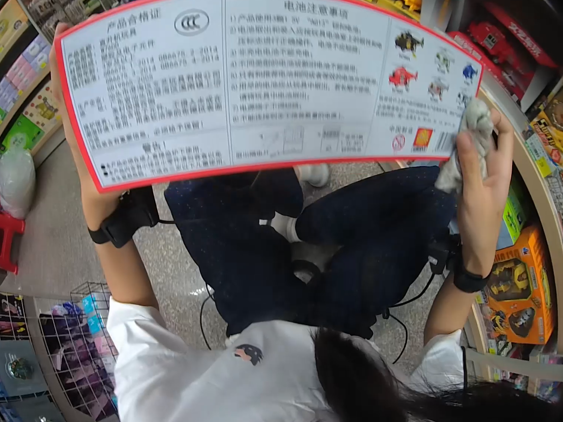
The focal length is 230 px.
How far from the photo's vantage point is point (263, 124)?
0.356 feet

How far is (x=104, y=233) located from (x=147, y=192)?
0.075m

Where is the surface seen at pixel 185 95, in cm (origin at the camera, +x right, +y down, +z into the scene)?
(-4.3, -5.3, 8.8)

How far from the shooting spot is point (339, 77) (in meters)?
0.099

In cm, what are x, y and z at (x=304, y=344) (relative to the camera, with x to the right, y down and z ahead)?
(3.9, 21.1, 31.7)

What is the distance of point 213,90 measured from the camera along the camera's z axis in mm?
90

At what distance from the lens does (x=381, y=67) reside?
0.319 feet

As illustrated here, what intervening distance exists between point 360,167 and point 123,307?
747 mm

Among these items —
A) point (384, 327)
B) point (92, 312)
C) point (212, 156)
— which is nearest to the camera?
point (212, 156)

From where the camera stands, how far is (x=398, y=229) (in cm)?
35.1

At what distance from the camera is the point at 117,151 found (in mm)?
94

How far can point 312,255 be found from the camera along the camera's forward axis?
646 millimetres

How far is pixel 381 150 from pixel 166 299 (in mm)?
746

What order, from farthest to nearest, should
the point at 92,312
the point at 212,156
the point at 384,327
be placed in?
the point at 384,327, the point at 92,312, the point at 212,156

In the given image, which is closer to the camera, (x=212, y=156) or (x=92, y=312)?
(x=212, y=156)

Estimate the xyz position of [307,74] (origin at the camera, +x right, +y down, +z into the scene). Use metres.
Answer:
(0.013, -0.066, 0.095)

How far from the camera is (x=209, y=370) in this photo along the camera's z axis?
0.710 ft

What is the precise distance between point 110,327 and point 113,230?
0.160 metres

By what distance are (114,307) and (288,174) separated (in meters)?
0.403

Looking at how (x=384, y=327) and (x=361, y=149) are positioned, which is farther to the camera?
(x=384, y=327)

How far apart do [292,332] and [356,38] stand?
0.381m

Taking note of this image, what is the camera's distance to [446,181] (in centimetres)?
16.2

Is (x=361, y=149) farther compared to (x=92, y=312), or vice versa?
(x=92, y=312)
